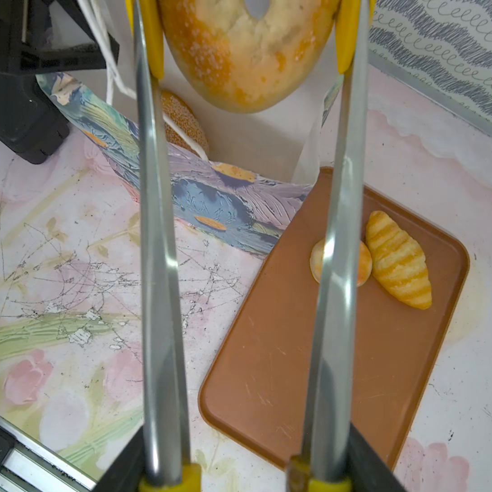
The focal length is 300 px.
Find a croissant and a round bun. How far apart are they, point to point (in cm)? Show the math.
Croissant: at (400, 271), depth ≈ 40.2 cm
Round bun: at (243, 59), depth ≈ 9.8 cm
Offset in the image plane ≈ 22.1 cm
Depth offset = 40.2 − 9.8 = 30.4 cm
Distance = √(offset in the image plane² + depth offset²) = √(22.1² + 30.4²) = 37.6 cm
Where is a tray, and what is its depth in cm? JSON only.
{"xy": [252, 391], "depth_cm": 40.6}
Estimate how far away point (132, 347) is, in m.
0.409
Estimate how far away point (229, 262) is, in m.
0.435
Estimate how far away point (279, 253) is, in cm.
43.7
